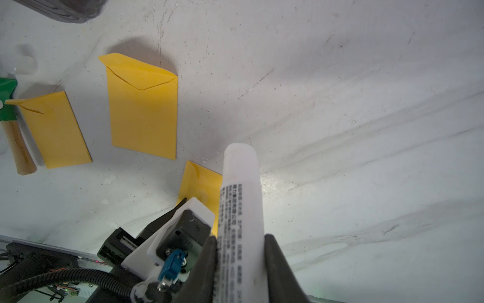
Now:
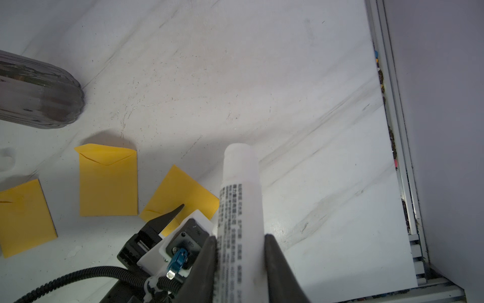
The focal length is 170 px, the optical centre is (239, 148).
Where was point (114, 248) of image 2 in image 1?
[148, 188]
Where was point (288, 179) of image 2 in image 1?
[394, 162]
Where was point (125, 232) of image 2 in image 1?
[161, 174]
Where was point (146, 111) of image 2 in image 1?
[195, 13]
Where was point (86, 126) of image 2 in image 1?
[111, 26]
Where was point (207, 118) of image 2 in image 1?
[291, 38]
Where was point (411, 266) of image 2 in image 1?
out of view
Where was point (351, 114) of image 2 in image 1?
out of view
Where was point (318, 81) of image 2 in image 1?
out of view
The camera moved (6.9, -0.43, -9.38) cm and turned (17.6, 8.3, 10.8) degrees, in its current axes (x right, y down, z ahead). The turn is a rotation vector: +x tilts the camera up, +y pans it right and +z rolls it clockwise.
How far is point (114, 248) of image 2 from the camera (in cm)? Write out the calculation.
In image 1: (148, 188)
Lens distortion: small, but non-square pixels can throw off triangulation
Depth by eye: about 31.5 cm
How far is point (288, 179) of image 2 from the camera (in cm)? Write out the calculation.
In image 1: (394, 162)
Lens distortion: small
Without the rotation = (394, 162) rotated by (-17.6, -8.3, -10.8) degrees = (364, 186)
Shift in x = 364 - 288 = 76 px
Pixels from centre = 364 - 239 = 125 px
Depth = (focal length * move right - pixels from centre * move ahead) / shift = (170 * 6.9 - 125 * (-9.38)) / 76 = (1173 - (-1172.5)) / 76 = 2345.5 / 76 = 30.9 cm
